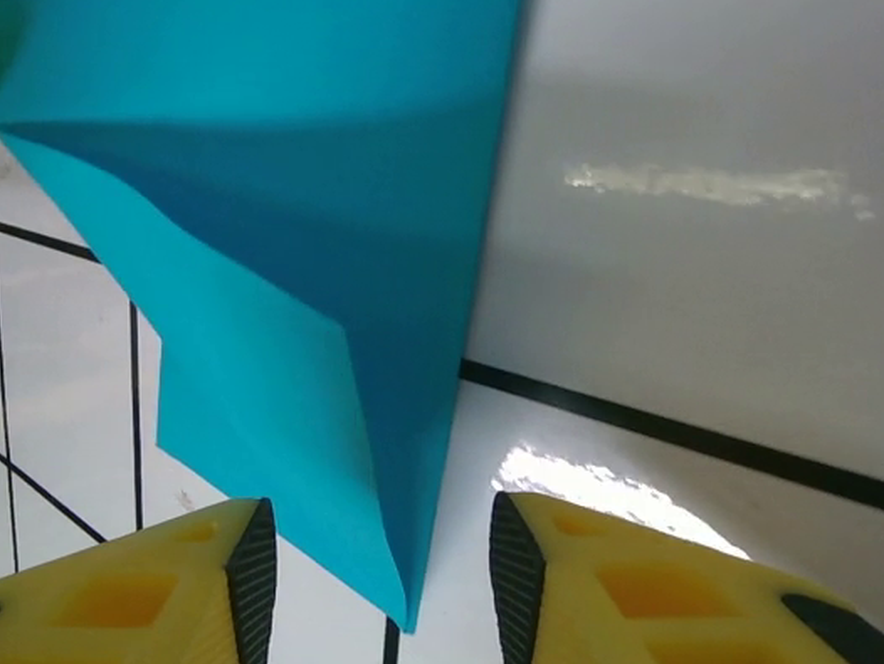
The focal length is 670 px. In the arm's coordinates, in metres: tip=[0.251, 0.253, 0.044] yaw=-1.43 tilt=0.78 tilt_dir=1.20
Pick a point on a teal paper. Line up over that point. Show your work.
Teal paper: at (252, 68)
Spot straight below the gripper: (506, 458)
Error right in the picture ≈ -0.051 m
Error up in the picture ≈ 0.074 m
Picture right, in the arm's axes = (cos(yaw), sin(yaw)) = (cos(-1.43), sin(-1.43)) = (0.140, -0.990)
Picture up, in the arm's axes = (-sin(yaw), cos(yaw)) = (0.990, 0.140)
Move = error right · picture right + error up · picture up = -0.051 · (0.140, -0.990) + 0.074 · (0.990, 0.140) = (0.066, 0.061) m
Goal = tip + move = (0.251, 0.253) + (0.066, 0.061) = (0.317, 0.314) m
Length of the move = √(0.066² + 0.061²) = 0.090 m
Lined up before the move (within 0.02 m)? 0.090 ≥ 0.02, so no
